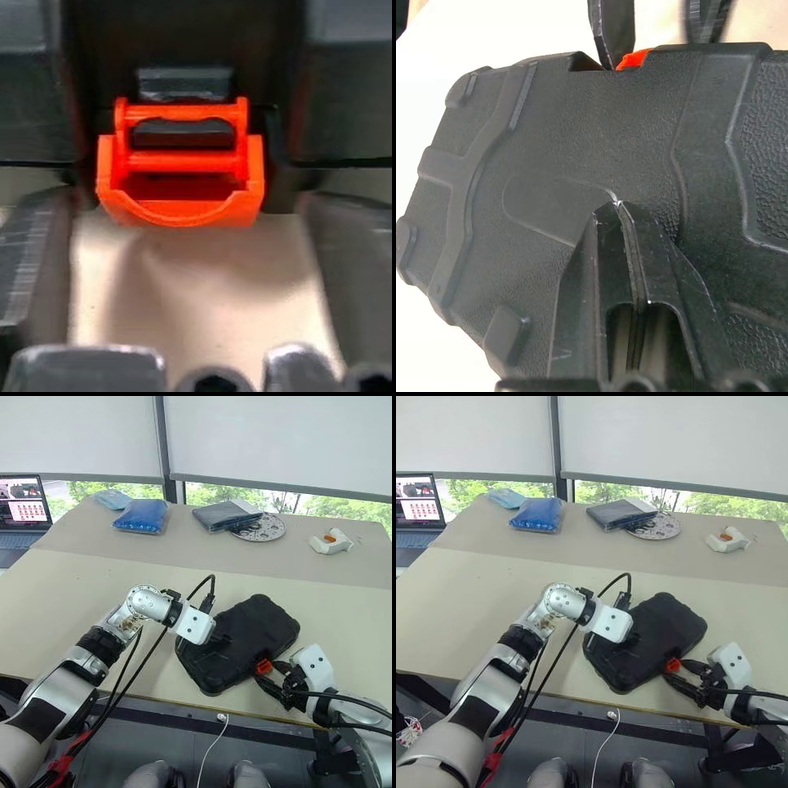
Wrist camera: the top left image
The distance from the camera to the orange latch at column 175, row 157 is 9.1 cm.
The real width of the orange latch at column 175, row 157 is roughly 2.7 cm.
